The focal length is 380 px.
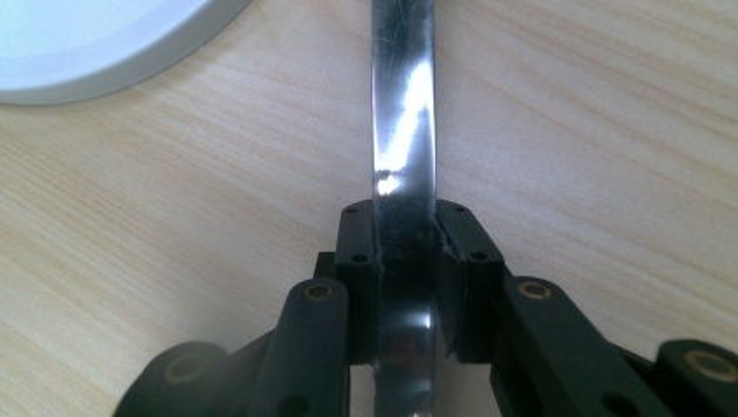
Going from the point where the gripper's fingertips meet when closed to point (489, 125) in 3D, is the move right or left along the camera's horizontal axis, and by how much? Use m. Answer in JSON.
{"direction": "right", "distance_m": 0.028}

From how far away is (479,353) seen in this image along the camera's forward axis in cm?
7.4

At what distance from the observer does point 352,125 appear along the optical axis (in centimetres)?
11.9

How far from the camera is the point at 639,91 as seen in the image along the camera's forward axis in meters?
0.11

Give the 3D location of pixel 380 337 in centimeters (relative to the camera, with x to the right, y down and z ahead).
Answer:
(0.3, 2.7, 7.9)

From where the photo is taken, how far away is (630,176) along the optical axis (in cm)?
10.9

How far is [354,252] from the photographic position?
0.07 metres

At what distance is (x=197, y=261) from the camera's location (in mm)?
123

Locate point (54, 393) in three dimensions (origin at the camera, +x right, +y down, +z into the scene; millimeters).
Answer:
(-105, 62, 126)

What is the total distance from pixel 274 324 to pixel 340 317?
0.216 ft

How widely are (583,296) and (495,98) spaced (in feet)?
0.21

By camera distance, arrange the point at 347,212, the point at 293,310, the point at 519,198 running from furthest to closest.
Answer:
the point at 519,198 > the point at 347,212 > the point at 293,310

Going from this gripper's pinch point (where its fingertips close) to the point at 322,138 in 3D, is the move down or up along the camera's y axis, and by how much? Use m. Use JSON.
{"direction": "up", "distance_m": 0.029}

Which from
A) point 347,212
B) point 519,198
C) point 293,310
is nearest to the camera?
point 293,310

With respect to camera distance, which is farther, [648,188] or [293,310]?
[648,188]

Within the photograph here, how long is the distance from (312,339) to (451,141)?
0.08 metres

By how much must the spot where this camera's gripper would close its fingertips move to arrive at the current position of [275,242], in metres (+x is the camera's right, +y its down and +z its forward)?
(-0.038, 0.004, 0.008)

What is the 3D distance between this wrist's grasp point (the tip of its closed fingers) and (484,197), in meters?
0.03

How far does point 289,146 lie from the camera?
4.79 inches

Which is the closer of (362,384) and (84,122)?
(362,384)

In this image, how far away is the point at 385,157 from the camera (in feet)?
0.26

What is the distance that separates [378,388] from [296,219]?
58 millimetres

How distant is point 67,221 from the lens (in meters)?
0.13

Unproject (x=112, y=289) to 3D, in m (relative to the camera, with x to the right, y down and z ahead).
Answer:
(-0.086, 0.027, 0.126)

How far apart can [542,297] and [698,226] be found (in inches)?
2.94

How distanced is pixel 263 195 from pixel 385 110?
0.06 metres

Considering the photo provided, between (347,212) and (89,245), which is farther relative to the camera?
(89,245)
